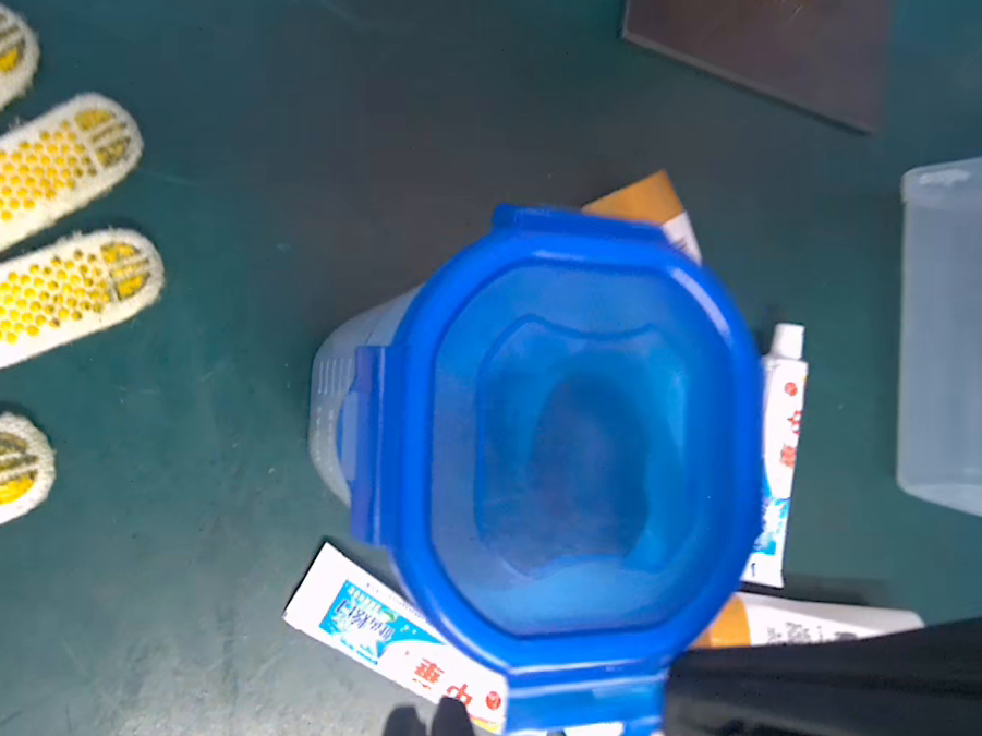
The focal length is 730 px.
Determine the physical width of the blue clip lid seen at (560, 391). I'd say 3.2 inches.
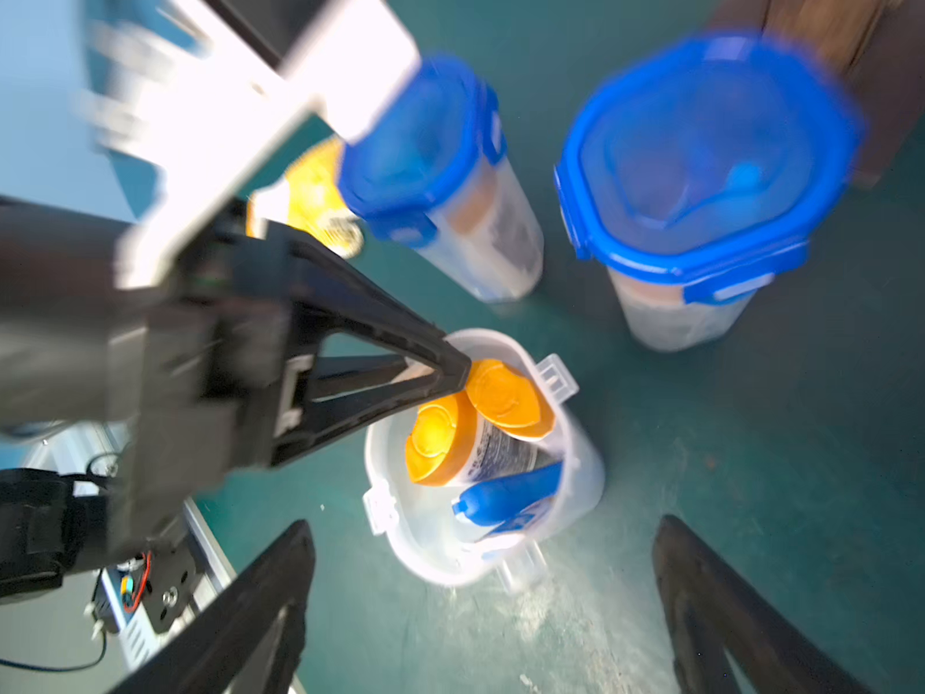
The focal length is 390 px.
Determine the physical width of the lid seen at (703, 167). I'd say 3.6 inches.
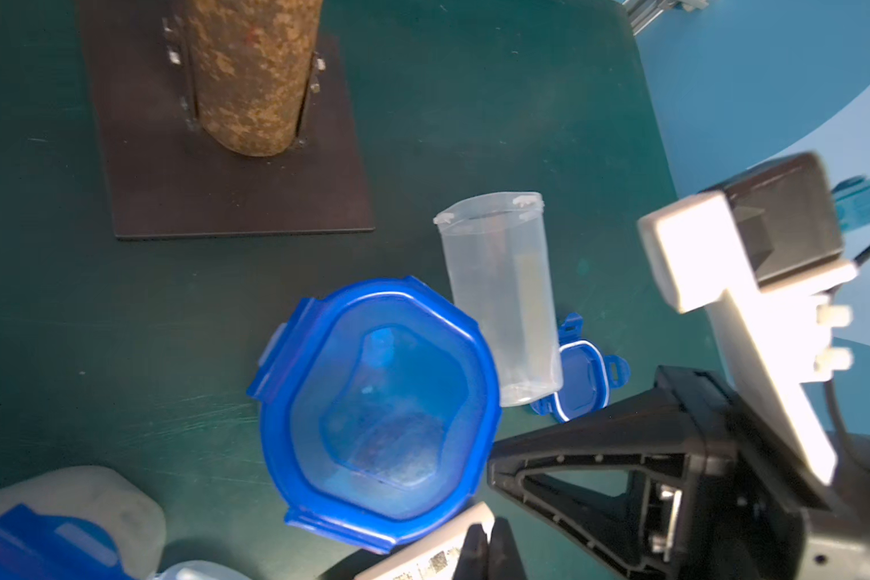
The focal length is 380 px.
Determine the physical width of the blue lid seen at (375, 386). I'd say 3.2 inches.
